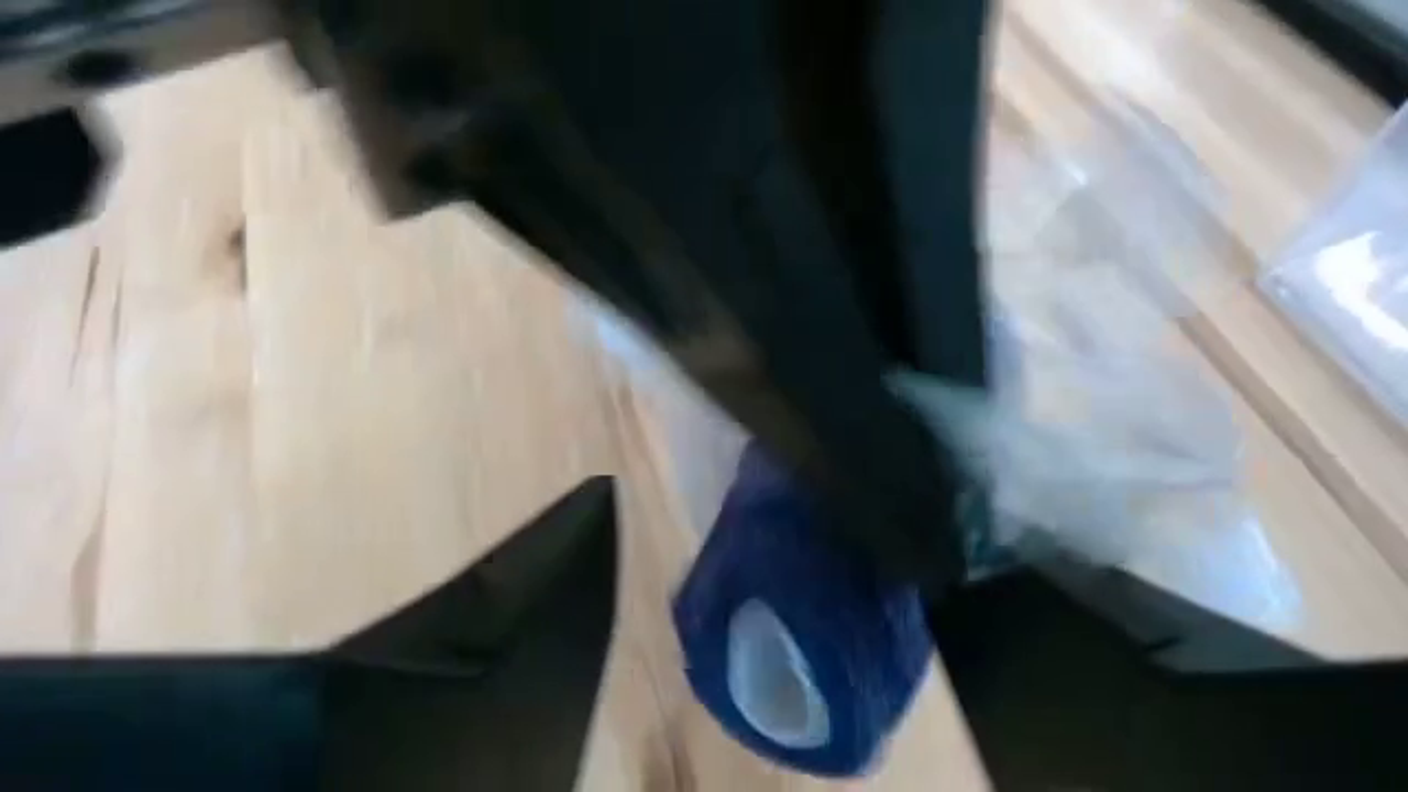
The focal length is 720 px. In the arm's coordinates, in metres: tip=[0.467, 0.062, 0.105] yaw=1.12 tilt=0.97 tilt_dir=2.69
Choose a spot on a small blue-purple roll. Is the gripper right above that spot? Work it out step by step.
Small blue-purple roll: pixel (797, 628)
Going straight down, the gripper lands at: (773, 514)
Gap right in the image ≈ 0.002 m
Gap up in the image ≈ -0.019 m
Image right, in the arm's axes = (cos(yaw), sin(yaw)) = (cos(1.12), sin(1.12)) = (0.436, 0.900)
Image up, in the arm's axes = (-sin(yaw), cos(yaw)) = (-0.900, 0.436)
Move = gap right * image right + gap up * image up = 0.002 * (0.436, 0.900) + (-0.019) * (-0.900, 0.436) = (0.018, -0.006) m
Goal = tip + move = (0.467, 0.062) + (0.018, -0.006) = (0.485, 0.056) m
Distance to move = sqrt(0.018^2 + (-0.006)^2) = 0.019 m
Lined up (within 0.02 m)? 0.019 < 0.02, so yes
